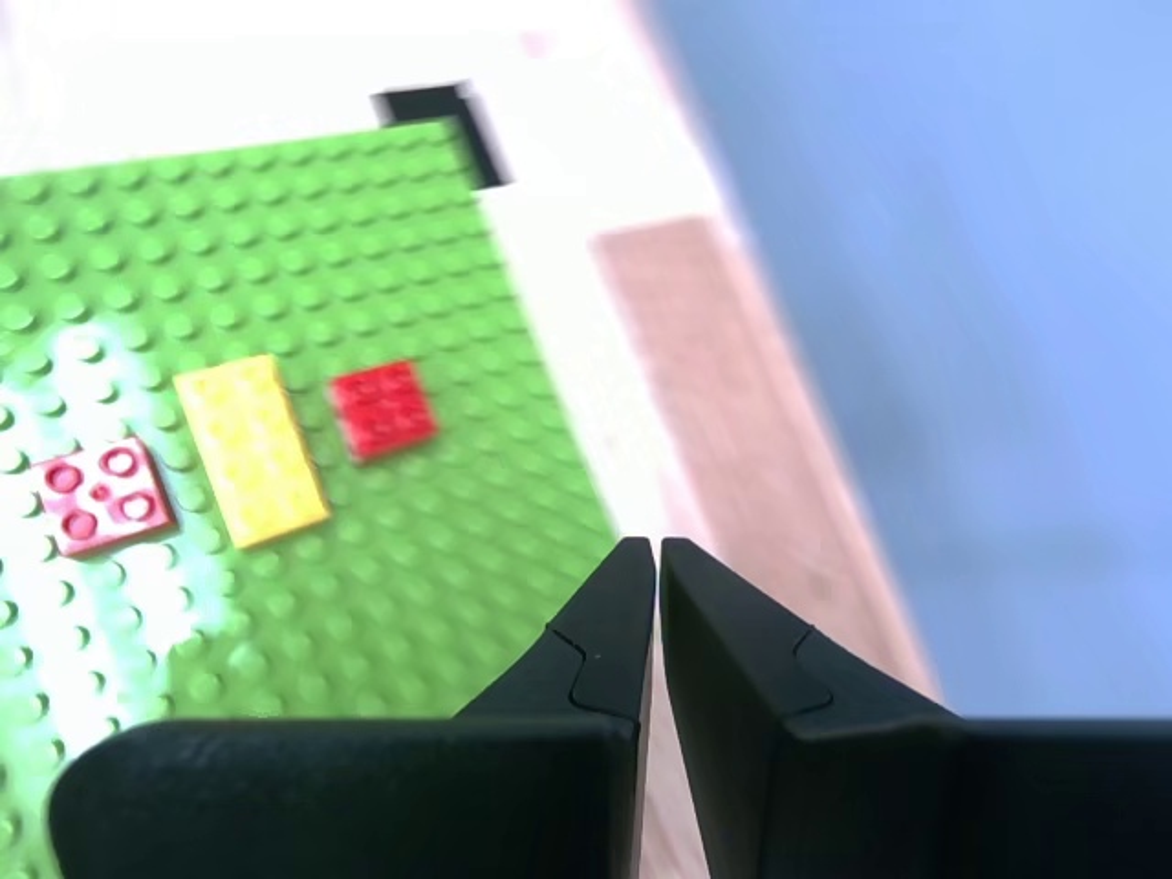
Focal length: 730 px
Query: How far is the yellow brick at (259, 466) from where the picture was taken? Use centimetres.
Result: Looks like 26.1 cm.
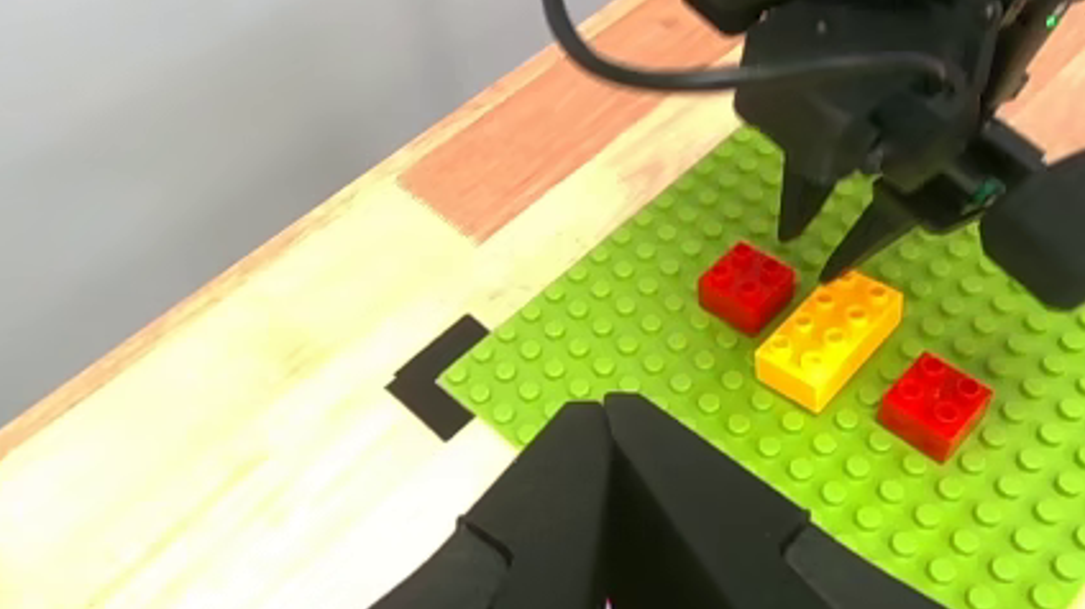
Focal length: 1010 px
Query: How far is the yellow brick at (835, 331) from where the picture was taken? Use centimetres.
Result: Looks like 43.1 cm.
